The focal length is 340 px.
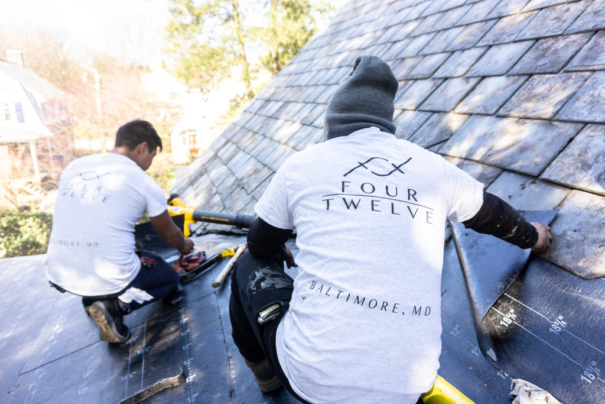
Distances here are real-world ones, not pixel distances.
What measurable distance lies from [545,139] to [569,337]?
3.70 ft

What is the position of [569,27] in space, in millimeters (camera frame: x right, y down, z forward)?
(1905, -1244, 2457)

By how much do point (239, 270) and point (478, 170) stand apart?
156cm

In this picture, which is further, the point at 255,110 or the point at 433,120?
the point at 255,110

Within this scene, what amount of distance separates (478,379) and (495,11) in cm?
337

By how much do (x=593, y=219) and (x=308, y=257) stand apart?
1285 millimetres

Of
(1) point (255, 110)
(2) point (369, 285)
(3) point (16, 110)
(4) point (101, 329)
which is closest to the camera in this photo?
(2) point (369, 285)

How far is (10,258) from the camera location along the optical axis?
14.9 feet

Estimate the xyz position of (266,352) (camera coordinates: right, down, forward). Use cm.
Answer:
(-16, 66, 152)

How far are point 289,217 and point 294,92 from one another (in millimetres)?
5127

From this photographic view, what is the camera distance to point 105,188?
2424mm

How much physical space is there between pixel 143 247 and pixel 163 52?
22.3m

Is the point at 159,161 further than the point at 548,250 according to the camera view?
Yes

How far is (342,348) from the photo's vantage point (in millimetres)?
1113

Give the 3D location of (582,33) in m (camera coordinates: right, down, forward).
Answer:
(1.89, -1.14, 2.32)

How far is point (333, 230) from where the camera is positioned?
122 cm

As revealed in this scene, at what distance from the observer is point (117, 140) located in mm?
2811

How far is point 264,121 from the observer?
6352 mm

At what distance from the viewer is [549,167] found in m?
1.82

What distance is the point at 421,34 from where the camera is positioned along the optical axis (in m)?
4.18

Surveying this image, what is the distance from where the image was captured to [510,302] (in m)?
1.56

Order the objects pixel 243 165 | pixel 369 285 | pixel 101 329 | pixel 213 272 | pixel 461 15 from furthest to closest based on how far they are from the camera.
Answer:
1. pixel 243 165
2. pixel 461 15
3. pixel 213 272
4. pixel 101 329
5. pixel 369 285

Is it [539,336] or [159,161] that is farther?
[159,161]
